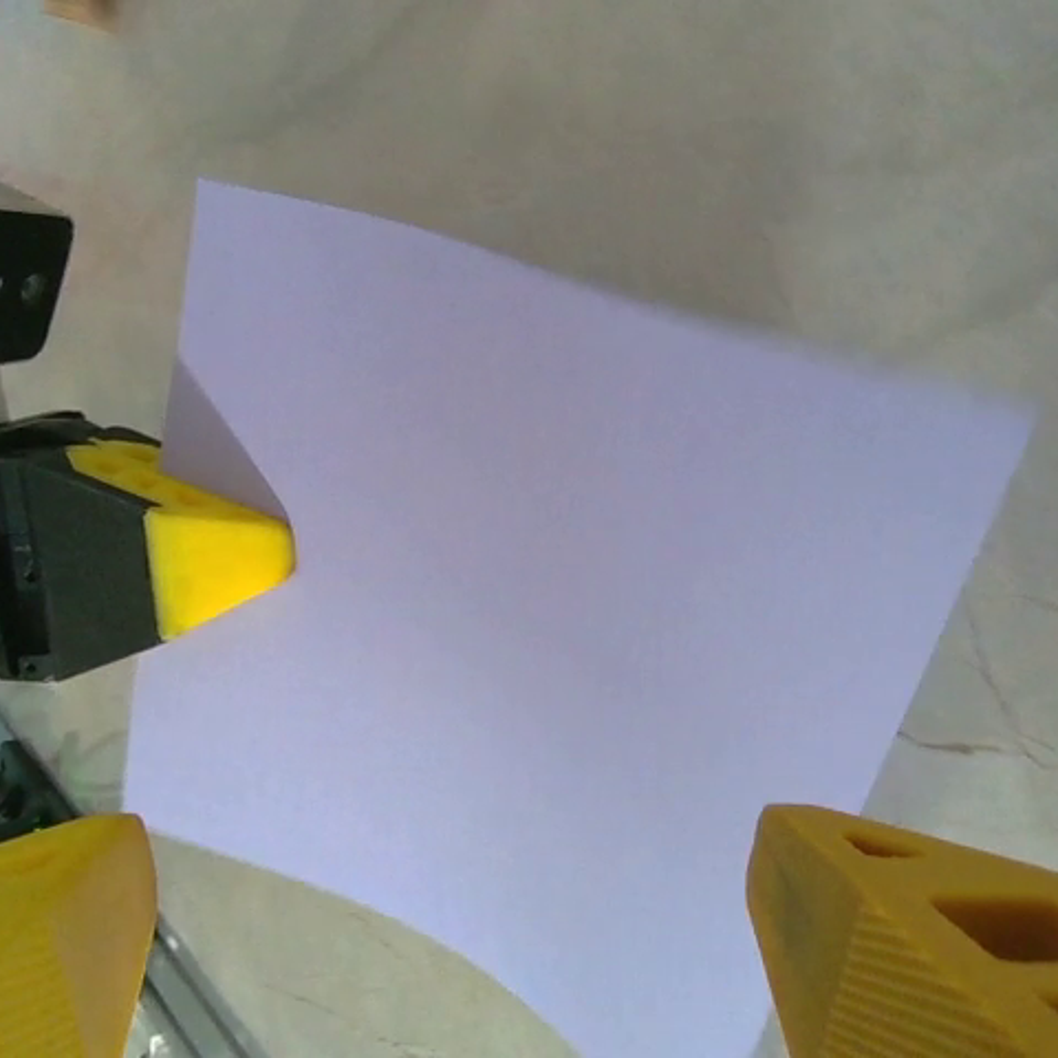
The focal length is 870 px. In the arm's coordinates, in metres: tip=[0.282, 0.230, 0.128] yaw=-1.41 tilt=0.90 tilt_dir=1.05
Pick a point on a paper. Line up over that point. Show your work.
Paper: at (618, 596)
Spot straight below the gripper: (849, 722)
Error right in the image ≈ -0.054 m
Error up in the image ≈ 0.026 m
Image right, in the arm's axes = (cos(yaw), sin(yaw)) = (cos(-1.41), sin(-1.41)) = (0.160, -0.987)
Image up, in the arm's axes = (-sin(yaw), cos(yaw)) = (0.987, 0.160)
Move = error right * image right + error up * image up = -0.054 * (0.160, -0.987) + 0.026 * (0.987, 0.160) = (0.017, 0.057) m
Target = tip + move = (0.282, 0.230) + (0.017, 0.057) = (0.299, 0.287) m
Distance to move = sqrt(0.017^2 + 0.057^2) = 0.059 m
Lined up to begin with (within 0.02 m)? 0.059 >= 0.02, so no
